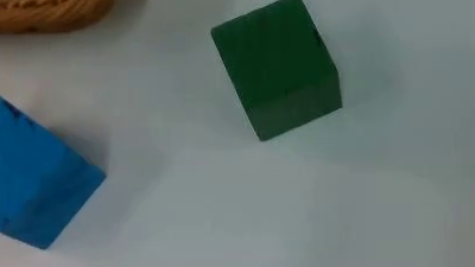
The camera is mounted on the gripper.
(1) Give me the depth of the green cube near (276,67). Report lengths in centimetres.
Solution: 35.0
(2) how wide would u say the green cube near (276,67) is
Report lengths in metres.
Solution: 0.048
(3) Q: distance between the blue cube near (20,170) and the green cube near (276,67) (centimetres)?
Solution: 12.8
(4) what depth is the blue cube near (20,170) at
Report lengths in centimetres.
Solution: 34.0
